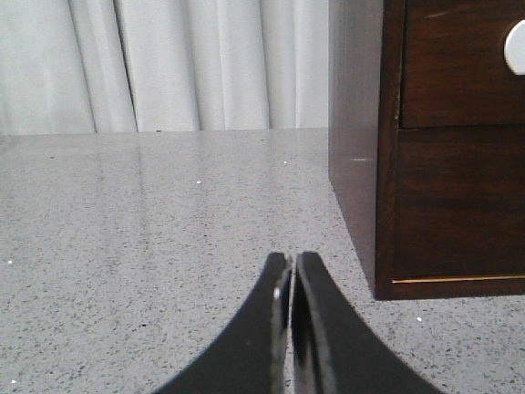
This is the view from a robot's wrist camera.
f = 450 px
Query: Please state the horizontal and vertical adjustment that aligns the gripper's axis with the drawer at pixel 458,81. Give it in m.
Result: Shift 0.099 metres to the right and 0.021 metres up.
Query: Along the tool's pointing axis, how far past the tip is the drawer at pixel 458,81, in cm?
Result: 16.2 centimetres in the pointing direction.
